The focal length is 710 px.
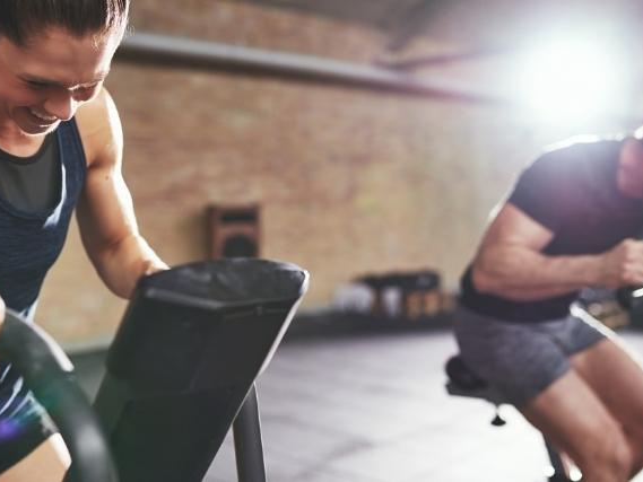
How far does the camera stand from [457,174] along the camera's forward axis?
8.99 metres

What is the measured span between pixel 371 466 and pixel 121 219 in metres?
2.40

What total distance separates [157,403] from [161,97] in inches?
230

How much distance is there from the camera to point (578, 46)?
8660 mm

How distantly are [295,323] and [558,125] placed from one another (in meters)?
5.01

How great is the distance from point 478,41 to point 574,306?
7.13 m

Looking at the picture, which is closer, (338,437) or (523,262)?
(523,262)

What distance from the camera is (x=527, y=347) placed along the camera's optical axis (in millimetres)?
1890

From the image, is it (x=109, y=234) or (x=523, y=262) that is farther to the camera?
(x=523, y=262)

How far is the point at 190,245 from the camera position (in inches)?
255

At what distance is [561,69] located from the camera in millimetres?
9387

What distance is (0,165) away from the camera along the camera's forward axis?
3.56 feet

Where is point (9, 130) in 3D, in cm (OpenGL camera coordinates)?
(-48, 17, -109)

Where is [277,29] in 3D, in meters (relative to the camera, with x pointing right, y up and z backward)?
(-0.44, 2.09, -7.06)

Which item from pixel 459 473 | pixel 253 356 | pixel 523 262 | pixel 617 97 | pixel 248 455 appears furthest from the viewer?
pixel 617 97

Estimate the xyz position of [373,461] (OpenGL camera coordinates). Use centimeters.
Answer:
(24, -104, -336)

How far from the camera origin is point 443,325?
7.15 metres

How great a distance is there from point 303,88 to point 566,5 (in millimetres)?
3141

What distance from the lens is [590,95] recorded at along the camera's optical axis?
9447 millimetres

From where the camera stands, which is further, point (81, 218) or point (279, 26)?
point (279, 26)

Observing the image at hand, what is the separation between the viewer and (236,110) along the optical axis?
22.3 feet

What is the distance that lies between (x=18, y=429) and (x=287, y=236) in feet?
19.7

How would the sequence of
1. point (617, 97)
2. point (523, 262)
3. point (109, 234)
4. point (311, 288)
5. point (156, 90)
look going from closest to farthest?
point (109, 234)
point (523, 262)
point (156, 90)
point (311, 288)
point (617, 97)
